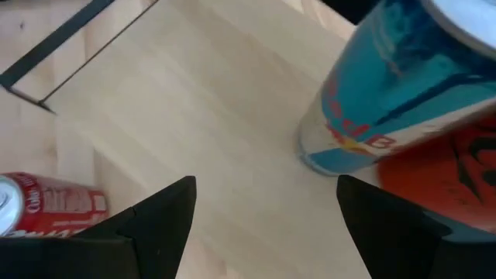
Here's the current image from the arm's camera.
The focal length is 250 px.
Operator: Should you shift left or right to be lined up with the silver lid @ (x=466, y=16)? Reply in plain English.
Robot: Relative to my fingers, the silver lid @ (x=466, y=16) is on my right.
Operator: I need the distance from the fingertips to the can @ (x=52, y=208). Reply in plain English.
Robot: Measured from the fingertips, the can @ (x=52, y=208) is 21.1 cm away.
Operator: how far up or down should you move the gripper, in its own frame, to line up on the silver lid @ (x=466, y=16)? Reply in plain English.
Robot: The up/down move of the end effector in its own frame that lines it up with the silver lid @ (x=466, y=16) is 6.2 cm up.
Operator: Range to the silver lid @ (x=466, y=16)? Reply in plain English.
Robot: The silver lid @ (x=466, y=16) lies at roughly 5.3 cm from the camera.
